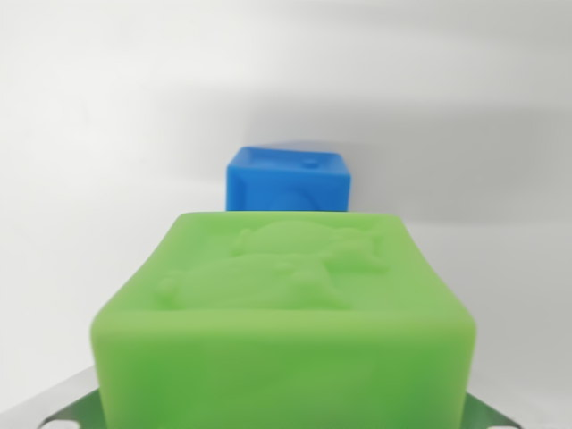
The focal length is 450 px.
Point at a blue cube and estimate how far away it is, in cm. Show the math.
Location: (266, 179)
Edges: (227, 179), (349, 179)
Size in the image = 349 − 227 = 122 px
Physical size ≈ 5.3 cm
Distance = focal length × physical size ÷ size in the image = 450 × 5.3 ÷ 122 = 19.5 cm
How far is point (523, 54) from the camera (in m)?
0.227
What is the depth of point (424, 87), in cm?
23.1
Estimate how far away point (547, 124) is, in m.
0.236
